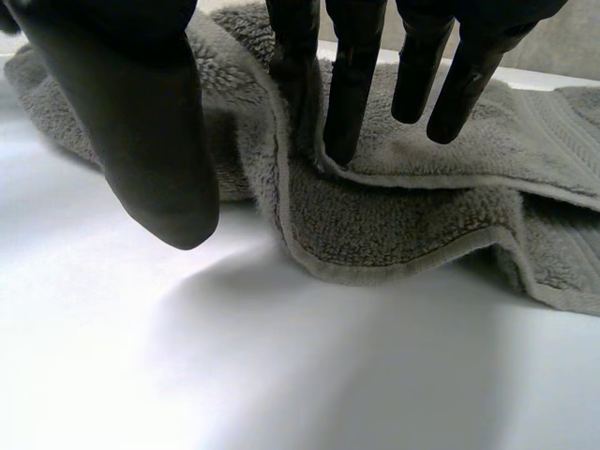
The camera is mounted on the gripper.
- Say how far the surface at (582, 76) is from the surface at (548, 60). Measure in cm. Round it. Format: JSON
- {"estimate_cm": 5}
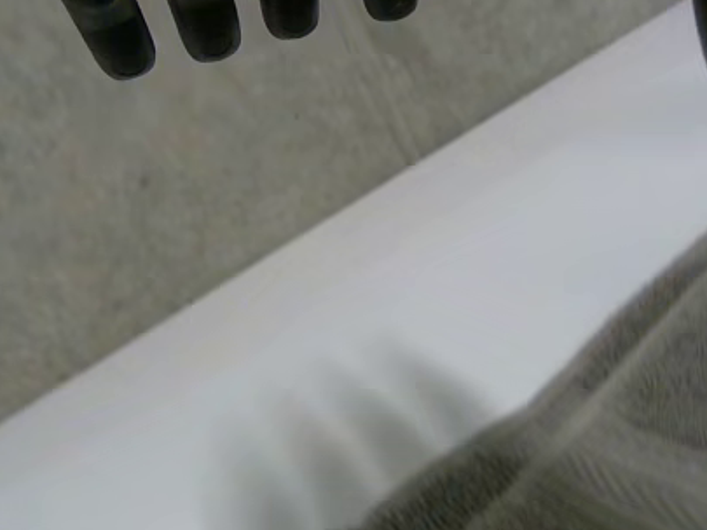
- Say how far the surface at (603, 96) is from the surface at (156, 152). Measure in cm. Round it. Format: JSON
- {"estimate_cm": 35}
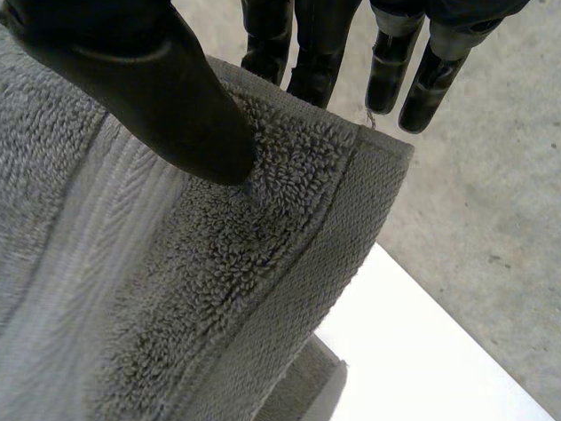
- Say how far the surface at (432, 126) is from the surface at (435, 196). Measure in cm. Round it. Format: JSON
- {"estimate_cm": 11}
